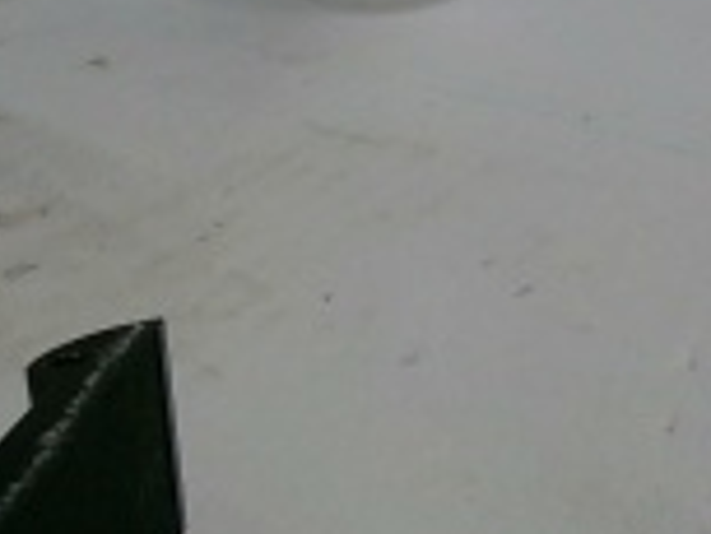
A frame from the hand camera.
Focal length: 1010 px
| the point at (137,164)-the point at (137,290) closer to camera | The point at (137,290) |
| estimated depth of the point at (569,188) | 25.6 cm |
| camera range to the point at (443,155) | 28.2 cm |
| the point at (634,169) z distance from camera | 26.0 cm |
| Euclidean distance the point at (569,188) to the point at (20,146) | 17.4 cm |
| deeper object, the point at (20,146) vs the point at (453,341) | The point at (20,146) |
